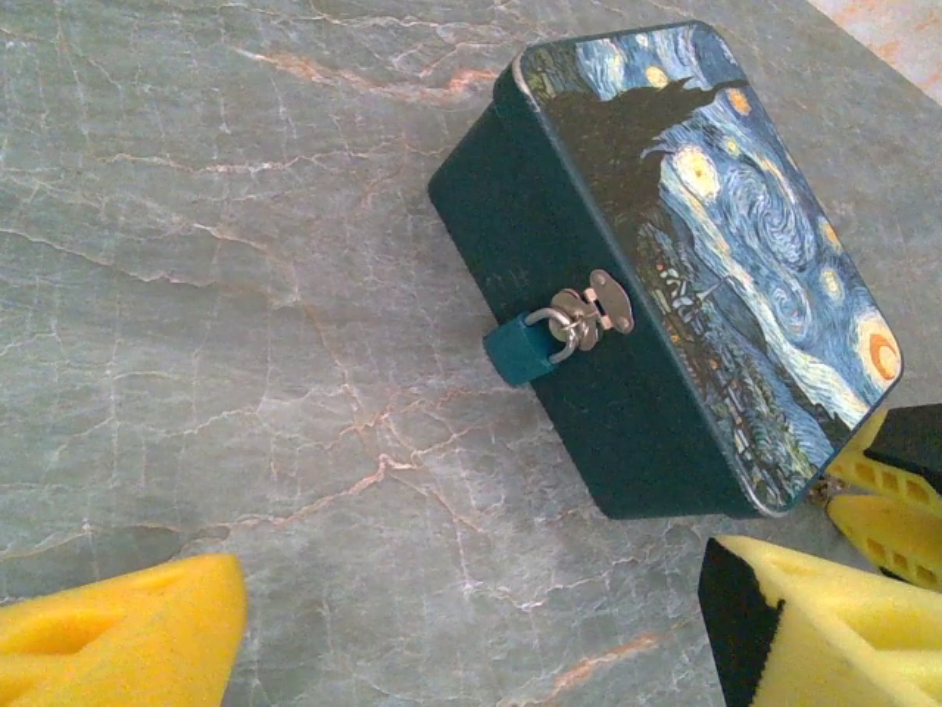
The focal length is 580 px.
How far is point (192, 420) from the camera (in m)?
0.18
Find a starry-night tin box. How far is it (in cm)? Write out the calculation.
Location: (708, 252)
Edges: (540, 43), (793, 507)
Size in the image = √((793 − 540)² + (507 − 43)²) = 528 px
Real size ≈ 17.3 cm
Depth = focal length × real size ÷ size in the image = 580 × 17.3 ÷ 528 = 19.0 cm
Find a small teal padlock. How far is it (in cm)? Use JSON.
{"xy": [518, 351], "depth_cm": 22.3}
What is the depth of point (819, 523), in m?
0.30
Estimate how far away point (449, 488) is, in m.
0.21
